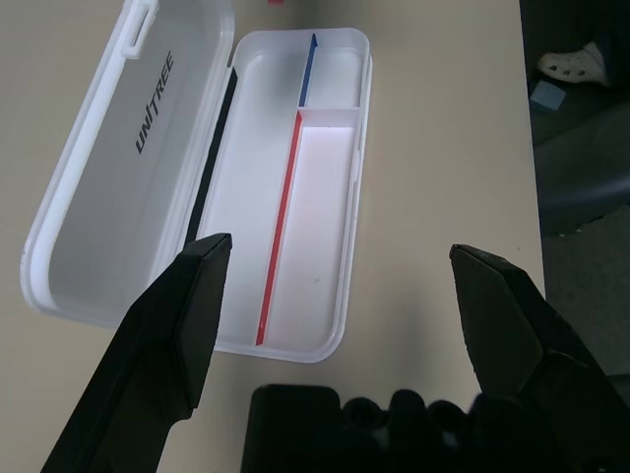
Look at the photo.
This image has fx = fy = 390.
> Range to point [599, 298]? Report lengths in cm. Just the number.
84
> Estimate the camera's range to point [181, 396]. Report lengths in cm. Just the number.
9
> Distance of point [584, 405] from camera < 11 centimeters?
yep
> Verify: point [502, 97] has smaller depth from the camera than point [123, 392].
nope
